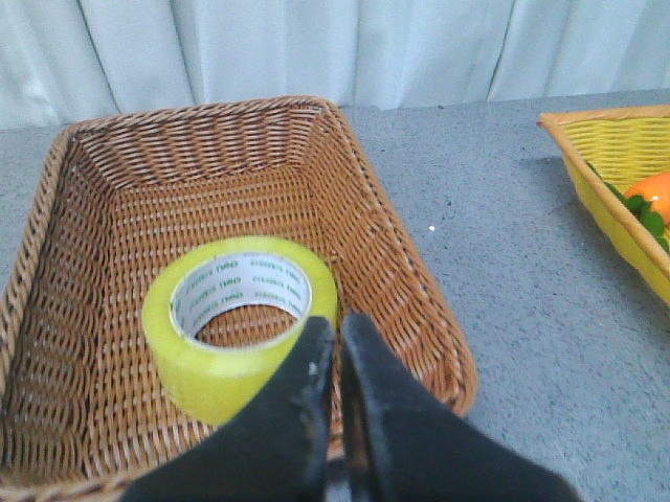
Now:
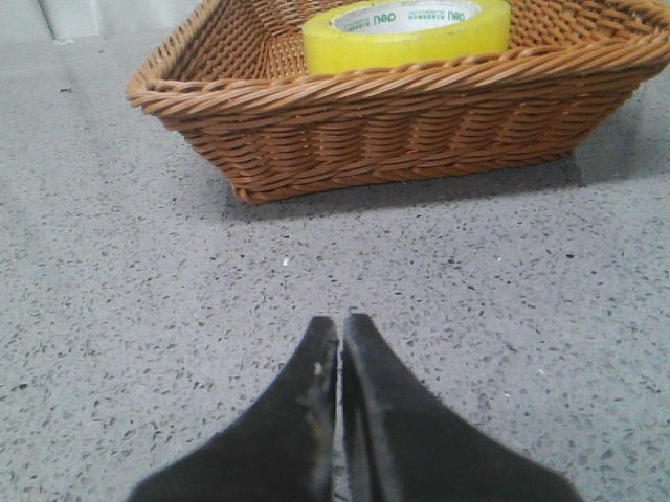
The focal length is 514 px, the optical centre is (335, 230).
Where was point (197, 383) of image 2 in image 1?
out of view
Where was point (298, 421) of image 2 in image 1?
on the gripper
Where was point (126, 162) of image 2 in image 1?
out of view
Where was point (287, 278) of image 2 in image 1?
out of view
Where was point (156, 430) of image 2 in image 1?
out of view
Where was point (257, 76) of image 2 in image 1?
[98, 276]
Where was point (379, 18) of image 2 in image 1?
[222, 265]
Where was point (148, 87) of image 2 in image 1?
out of view
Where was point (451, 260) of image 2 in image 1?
out of view
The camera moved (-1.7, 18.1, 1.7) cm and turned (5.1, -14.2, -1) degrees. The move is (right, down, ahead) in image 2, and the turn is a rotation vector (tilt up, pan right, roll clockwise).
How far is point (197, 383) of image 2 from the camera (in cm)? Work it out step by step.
Match in image 1: out of view, so can't triangulate
Estimated depth ≈ 17.3 cm
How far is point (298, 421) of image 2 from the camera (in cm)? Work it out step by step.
Match in image 1: it moves with the camera, so can't triangulate
Estimated depth ≈ 6.9 cm
